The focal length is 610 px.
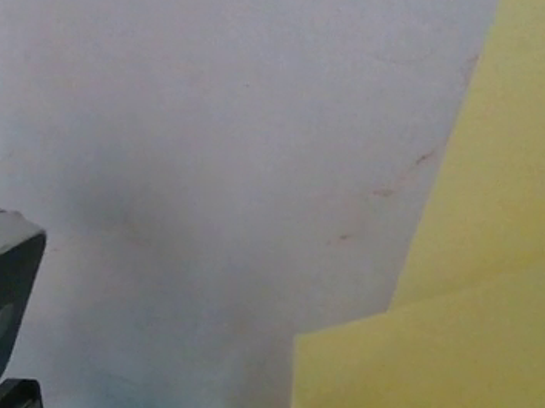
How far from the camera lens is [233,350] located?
144 millimetres

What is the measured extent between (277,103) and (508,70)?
0.148 ft

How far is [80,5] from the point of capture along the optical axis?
6.66 inches

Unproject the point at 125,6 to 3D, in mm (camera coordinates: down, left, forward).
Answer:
(-51, 38, 156)

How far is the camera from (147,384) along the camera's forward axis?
171 mm

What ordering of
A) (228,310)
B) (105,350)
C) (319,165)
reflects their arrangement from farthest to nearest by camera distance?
1. (105,350)
2. (228,310)
3. (319,165)

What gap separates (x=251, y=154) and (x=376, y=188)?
0.031m

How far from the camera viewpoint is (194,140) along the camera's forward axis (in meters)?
0.144

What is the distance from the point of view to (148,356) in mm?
169

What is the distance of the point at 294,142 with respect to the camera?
0.407 ft

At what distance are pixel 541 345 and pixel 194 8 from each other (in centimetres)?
9.8

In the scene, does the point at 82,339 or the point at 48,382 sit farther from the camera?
the point at 48,382

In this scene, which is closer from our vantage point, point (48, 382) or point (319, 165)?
point (319, 165)

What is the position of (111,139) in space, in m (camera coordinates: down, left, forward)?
(-0.018, 0.045, 0.167)

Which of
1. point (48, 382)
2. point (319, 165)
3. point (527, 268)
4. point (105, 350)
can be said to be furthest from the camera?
point (48, 382)

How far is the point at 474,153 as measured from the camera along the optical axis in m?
0.100

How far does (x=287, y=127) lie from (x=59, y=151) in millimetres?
95

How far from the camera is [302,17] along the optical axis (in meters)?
0.119

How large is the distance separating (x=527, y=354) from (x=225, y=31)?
0.283 ft

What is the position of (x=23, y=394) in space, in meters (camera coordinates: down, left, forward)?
(0.056, 0.073, 0.167)

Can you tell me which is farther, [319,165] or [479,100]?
[319,165]

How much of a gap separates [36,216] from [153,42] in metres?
0.088

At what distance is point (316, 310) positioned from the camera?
0.125 metres
